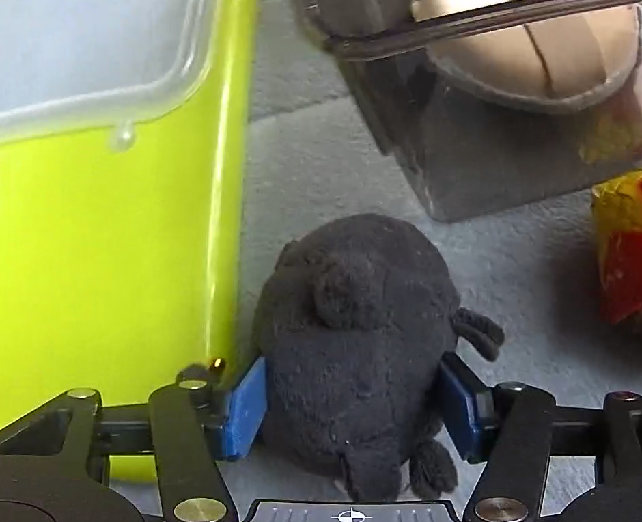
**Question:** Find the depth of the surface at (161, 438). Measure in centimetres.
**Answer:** 8.3 cm

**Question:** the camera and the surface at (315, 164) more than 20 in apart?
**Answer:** no

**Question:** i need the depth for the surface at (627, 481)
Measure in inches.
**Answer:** 2.4 in

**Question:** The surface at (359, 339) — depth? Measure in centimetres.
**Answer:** 12.5 cm

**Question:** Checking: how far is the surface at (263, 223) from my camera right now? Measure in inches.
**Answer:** 9.1 in

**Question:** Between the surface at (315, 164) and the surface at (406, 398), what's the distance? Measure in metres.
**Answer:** 0.137 m

